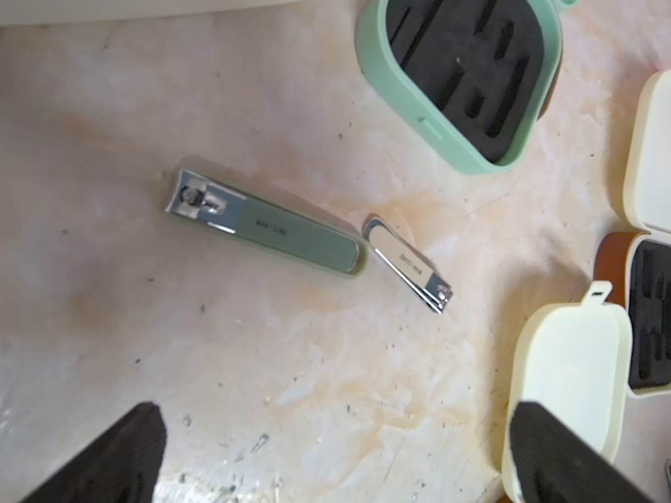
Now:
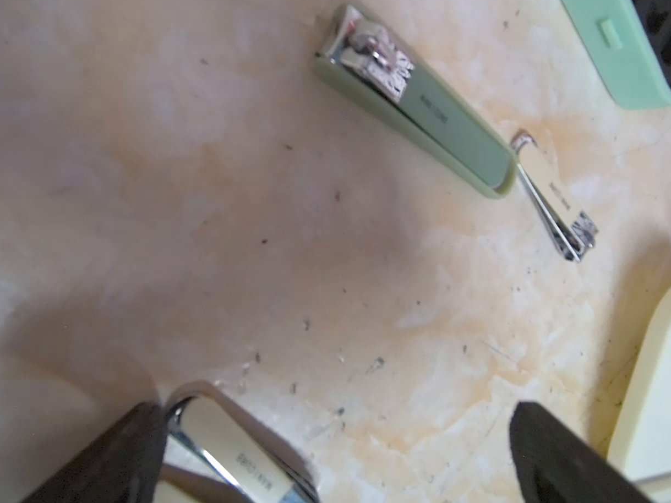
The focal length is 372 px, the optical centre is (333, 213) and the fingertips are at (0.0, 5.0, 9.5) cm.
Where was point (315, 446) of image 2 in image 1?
out of view
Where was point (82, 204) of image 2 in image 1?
out of view
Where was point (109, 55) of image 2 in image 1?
out of view
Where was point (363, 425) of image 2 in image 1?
[256, 496]
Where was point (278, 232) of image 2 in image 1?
[149, 350]
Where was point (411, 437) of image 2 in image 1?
[307, 497]
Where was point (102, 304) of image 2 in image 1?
out of view
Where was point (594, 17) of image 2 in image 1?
[416, 116]
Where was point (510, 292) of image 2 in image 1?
[385, 350]
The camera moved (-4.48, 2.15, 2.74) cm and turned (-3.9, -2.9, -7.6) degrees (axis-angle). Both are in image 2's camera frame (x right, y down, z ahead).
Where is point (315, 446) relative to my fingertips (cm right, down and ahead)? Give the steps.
Same point in image 1: out of view, so can't triangulate
Depth ≈ 11.7 cm
Right of the camera ≈ -0.6 cm
Down from the camera ≈ 6.9 cm
From the fingertips = (right, down, depth) − fingertips = (-0.6, 6.9, 11.7) − (0.0, 5.0, 9.5) = (-0.6, 1.9, 2.2) cm
Between the fingers? no
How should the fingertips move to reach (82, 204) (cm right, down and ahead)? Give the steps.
Same point in image 1: out of view, so can't triangulate
Depth ≈ 8.3 cm
Right of the camera = (x − centre x) × depth / focal length = (82 − 333) × 8.3 / 372 = -5.6 cm
Down from the camera = (y − centre y) × depth / focal length = (204 − 213) × 8.3 / 372 = -0.2 cm
From the fingertips = (right, down, depth) − fingertips = (-5.6, -0.2, 8.3) − (0.0, 5.0, 9.5) = (-5.6, -5.2, -1.2) cm
Between the fingers? no
